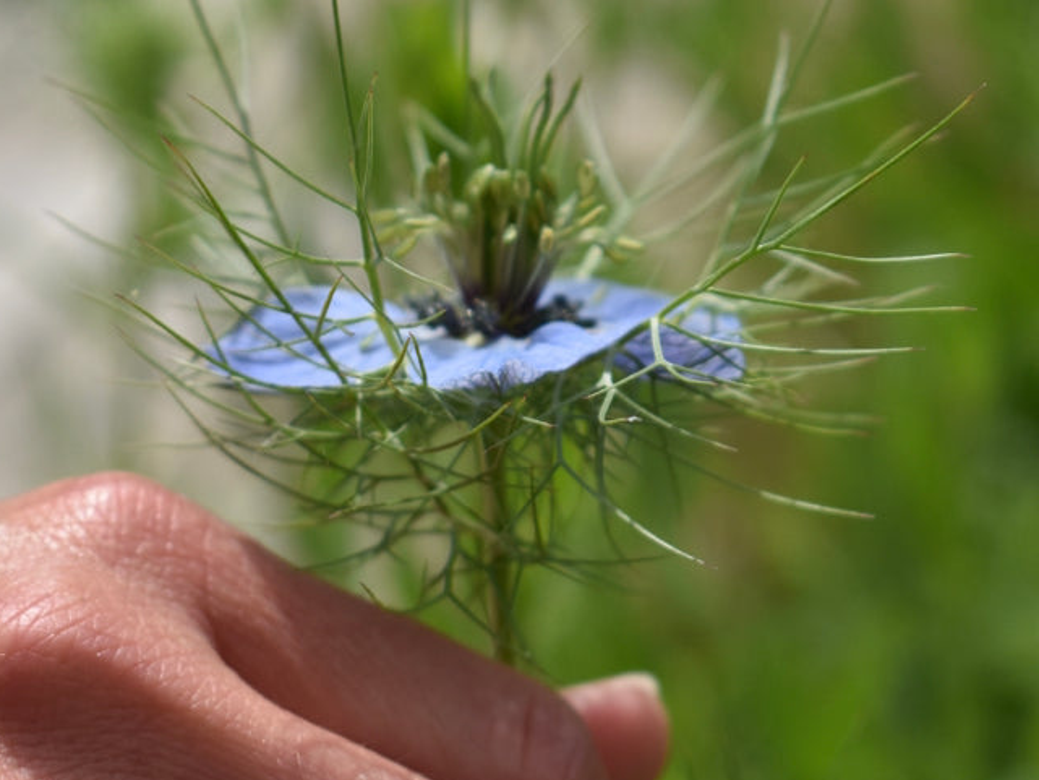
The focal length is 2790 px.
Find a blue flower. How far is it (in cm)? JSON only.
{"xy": [474, 357], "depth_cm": 26.6}
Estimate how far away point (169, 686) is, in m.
0.267
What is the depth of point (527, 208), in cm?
27.7
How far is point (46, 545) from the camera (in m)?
0.280
